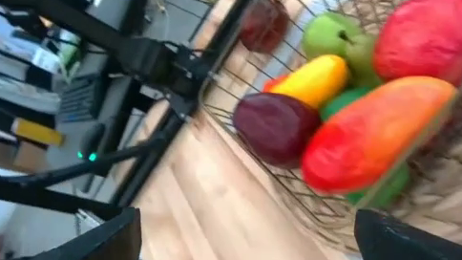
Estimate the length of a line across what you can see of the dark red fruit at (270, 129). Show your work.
Physical size ≈ 6.1 cm
Edges: (256, 155), (288, 96)
Apparent size = √((288 − 256)² + (155 − 96)²) = 67 px
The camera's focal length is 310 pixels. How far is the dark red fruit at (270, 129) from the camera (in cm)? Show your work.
Depth = focal length × physical size ÷ apparent size = 310 × 6.1 ÷ 67 = 28.2 cm
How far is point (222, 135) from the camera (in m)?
0.586
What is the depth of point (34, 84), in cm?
511.0
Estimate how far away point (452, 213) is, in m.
0.284
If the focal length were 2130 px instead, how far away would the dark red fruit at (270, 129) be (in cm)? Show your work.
Depth = focal length × physical size ÷ apparent size = 2130 × 6.1 ÷ 67 = 193.9 cm
